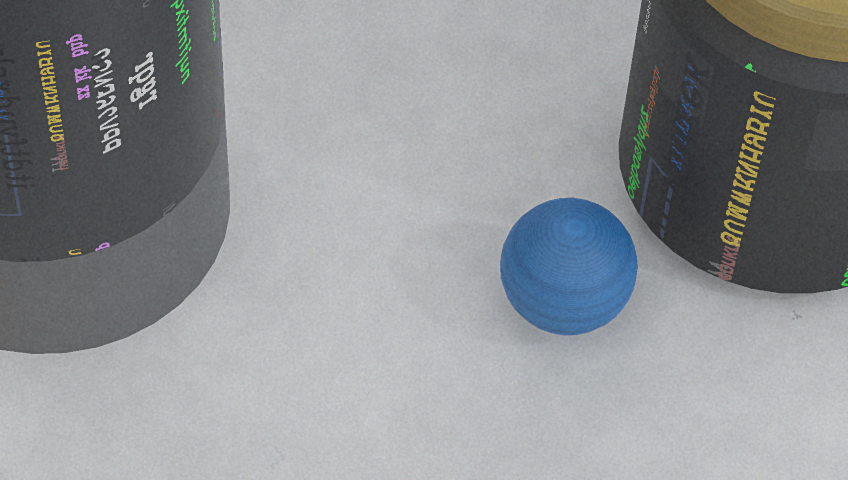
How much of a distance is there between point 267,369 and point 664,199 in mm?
105

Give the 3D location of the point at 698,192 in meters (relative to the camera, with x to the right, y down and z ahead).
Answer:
(0.065, -0.011, 0.580)

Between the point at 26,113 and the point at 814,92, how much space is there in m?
0.17

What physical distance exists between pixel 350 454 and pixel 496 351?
4.6 cm

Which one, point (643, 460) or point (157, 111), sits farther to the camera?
point (643, 460)

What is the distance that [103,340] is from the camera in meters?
0.59

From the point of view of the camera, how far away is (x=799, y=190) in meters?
0.56

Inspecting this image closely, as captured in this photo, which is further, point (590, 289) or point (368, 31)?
point (368, 31)

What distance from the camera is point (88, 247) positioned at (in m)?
0.56

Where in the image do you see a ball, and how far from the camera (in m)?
(568, 266), 0.572 m

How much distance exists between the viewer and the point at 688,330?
1.966 ft

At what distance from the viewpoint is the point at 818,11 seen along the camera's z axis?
52.0 cm

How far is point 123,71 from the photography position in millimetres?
513

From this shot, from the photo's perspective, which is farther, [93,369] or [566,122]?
[566,122]

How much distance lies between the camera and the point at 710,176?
0.57m

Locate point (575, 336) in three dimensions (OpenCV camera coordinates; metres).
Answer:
(0.037, 0.024, 0.597)

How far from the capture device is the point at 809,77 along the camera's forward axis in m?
0.53

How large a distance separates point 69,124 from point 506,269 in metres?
0.12
